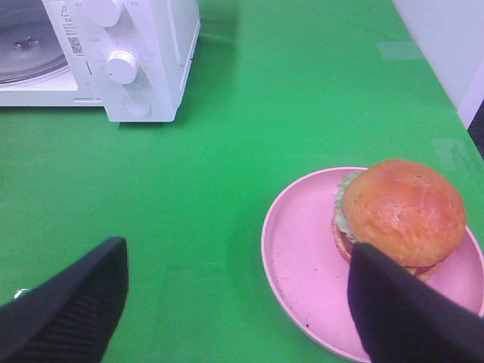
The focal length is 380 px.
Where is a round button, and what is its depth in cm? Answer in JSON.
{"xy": [103, 11], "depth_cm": 39.6}
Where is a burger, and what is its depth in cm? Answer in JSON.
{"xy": [397, 206], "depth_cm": 31.8}
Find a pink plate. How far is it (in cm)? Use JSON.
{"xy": [306, 270], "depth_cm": 38.5}
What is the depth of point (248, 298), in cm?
37.1
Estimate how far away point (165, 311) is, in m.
0.367
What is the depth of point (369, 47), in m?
0.660
